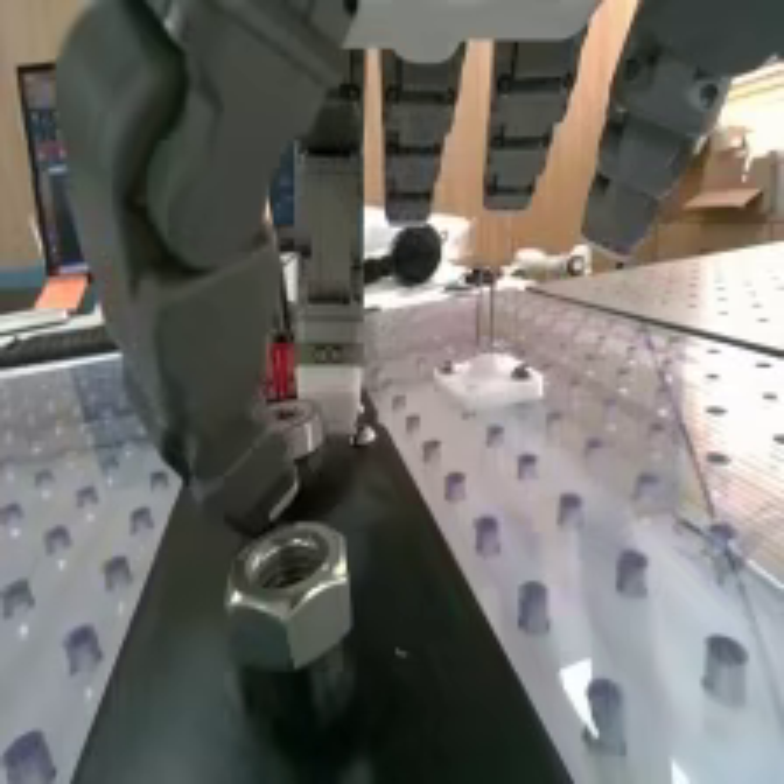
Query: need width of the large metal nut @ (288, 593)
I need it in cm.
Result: I'd put it at 1.8 cm.
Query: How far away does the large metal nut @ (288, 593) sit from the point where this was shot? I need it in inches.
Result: Around 2.7 in.
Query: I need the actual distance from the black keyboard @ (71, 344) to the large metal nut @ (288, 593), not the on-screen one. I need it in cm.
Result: Straight line: 90.6 cm.
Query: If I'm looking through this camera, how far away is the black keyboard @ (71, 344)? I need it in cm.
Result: About 80.0 cm from the camera.
